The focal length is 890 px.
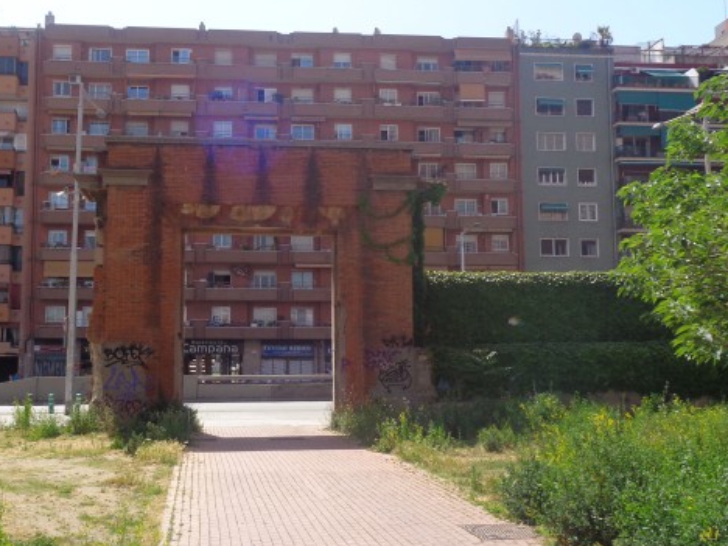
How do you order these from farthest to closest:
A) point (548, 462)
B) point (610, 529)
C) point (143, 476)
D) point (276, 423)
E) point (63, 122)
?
1. point (63, 122)
2. point (276, 423)
3. point (143, 476)
4. point (548, 462)
5. point (610, 529)

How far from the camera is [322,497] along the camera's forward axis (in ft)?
37.9

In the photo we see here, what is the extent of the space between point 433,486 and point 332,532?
3.34m

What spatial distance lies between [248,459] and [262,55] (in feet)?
148

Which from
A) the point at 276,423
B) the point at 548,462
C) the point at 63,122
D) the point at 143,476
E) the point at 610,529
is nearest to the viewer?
the point at 610,529

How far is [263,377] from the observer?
4212 centimetres

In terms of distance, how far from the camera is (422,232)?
71.8 ft

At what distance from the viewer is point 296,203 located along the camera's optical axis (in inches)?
825

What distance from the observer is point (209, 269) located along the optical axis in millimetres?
54353

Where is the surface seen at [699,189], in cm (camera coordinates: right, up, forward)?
(337, 86, 937)

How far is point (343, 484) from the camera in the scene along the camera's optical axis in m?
12.6

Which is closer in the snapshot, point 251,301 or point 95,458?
point 95,458

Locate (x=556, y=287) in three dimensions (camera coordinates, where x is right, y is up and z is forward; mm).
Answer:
(4879, -351, 23353)

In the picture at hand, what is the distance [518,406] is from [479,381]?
3.85 metres

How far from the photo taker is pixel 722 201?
27.9ft

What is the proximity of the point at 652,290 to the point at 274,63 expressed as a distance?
5033 centimetres

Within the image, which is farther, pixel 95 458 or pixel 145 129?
pixel 145 129

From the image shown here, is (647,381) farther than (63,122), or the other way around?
(63,122)

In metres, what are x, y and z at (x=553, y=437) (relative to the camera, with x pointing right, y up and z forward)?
(2.45, -2.16, 11.97)

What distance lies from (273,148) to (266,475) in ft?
31.3

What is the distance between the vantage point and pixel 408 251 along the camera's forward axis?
21451 millimetres

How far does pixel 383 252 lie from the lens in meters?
21.3

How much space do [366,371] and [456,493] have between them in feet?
30.6
